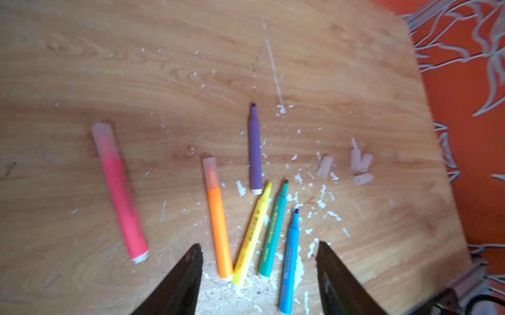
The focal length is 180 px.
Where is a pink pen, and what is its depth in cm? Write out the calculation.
Location: (120, 190)
Edges: (99, 122), (141, 261)
Apparent span = sqrt((141 - 99)^2 + (261 - 122)^2) = 145 px
Actual span: about 13.4 cm
Distance = focal length * actual span / apparent span = 180 * 13.4 / 145 = 16.6 cm
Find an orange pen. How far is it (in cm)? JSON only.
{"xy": [217, 218], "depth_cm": 20.7}
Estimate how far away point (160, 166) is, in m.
0.201
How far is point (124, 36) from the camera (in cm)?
21.2
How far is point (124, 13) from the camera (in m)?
0.217
